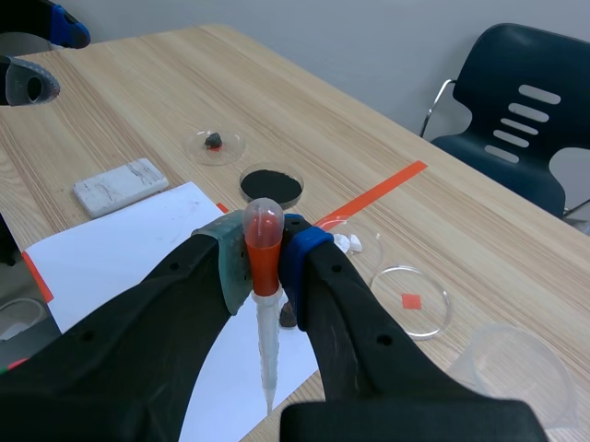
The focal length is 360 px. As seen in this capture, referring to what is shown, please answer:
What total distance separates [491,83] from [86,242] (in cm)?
109.0

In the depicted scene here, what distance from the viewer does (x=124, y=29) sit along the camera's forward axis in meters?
1.207

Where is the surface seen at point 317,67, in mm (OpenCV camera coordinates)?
(59, -526, 1248)

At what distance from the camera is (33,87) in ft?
0.745

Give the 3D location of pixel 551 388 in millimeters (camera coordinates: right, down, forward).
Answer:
(250, 169, 354)

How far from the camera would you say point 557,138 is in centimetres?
102.5

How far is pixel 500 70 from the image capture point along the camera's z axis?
3.280 ft

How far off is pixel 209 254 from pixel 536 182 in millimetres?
1266

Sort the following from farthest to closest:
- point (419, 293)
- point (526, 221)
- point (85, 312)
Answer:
point (526, 221)
point (419, 293)
point (85, 312)

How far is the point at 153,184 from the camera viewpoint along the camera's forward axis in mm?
465

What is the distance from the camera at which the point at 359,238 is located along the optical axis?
459 mm

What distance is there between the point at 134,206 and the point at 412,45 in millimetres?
1016

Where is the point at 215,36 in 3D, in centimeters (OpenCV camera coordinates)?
(-20.4, -43.8, 85.6)

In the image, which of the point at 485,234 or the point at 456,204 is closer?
the point at 485,234

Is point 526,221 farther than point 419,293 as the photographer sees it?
Yes

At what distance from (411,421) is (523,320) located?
448 millimetres

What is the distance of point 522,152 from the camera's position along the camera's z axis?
1134mm

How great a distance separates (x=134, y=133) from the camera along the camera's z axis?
560 millimetres

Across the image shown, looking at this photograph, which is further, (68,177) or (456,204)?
(456,204)

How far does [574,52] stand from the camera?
915 millimetres

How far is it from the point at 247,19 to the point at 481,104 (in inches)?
30.97

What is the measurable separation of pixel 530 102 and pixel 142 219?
3.532ft

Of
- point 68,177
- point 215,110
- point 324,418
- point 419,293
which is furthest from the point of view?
point 215,110
